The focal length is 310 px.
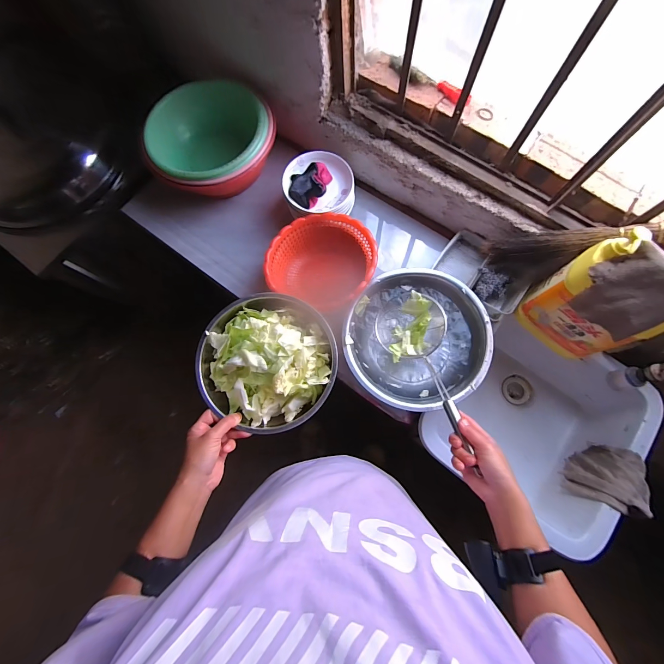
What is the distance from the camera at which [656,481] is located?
1.25 metres

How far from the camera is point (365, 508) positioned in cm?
34.2

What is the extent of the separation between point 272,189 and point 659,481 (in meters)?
1.82

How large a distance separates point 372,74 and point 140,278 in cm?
147.2

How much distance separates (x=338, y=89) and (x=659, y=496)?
1.89m

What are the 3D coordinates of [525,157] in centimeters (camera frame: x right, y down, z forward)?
(41.8, -37.8, 67.1)

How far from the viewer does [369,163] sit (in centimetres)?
83.3

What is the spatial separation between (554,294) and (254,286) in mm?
705

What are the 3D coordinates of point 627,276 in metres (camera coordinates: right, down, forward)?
(0.513, -0.096, 0.539)

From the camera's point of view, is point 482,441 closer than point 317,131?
Yes

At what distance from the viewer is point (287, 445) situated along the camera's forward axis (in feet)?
4.33

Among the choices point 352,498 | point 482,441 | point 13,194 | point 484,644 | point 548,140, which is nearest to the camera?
point 484,644

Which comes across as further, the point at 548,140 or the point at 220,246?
the point at 220,246

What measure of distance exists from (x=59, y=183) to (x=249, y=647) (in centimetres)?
135.4

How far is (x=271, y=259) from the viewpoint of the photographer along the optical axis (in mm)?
755

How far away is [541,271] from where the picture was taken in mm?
743

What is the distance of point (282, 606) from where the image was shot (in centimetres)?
21.2

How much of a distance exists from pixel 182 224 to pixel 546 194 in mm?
926

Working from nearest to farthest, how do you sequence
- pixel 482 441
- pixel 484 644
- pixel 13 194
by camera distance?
pixel 484 644, pixel 482 441, pixel 13 194

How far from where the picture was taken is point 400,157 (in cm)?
77.1

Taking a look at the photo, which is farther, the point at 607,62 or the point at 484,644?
the point at 607,62

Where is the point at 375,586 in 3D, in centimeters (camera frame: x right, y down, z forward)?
(3.3, 19.2, 23.4)

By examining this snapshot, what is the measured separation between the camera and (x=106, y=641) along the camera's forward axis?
0.25 metres
